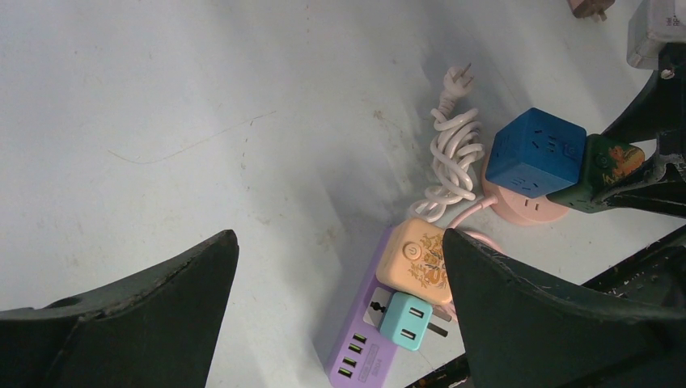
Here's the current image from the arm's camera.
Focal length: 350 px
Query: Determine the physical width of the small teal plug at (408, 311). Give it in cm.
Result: About 3.6 centimeters
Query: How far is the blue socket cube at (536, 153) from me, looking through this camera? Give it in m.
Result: About 0.304 meters
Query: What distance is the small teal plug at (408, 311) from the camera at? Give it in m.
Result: About 0.277 meters
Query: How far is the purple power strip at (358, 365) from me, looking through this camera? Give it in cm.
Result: About 30.7 centimeters
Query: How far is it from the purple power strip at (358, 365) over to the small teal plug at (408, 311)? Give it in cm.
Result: About 7.6 centimeters
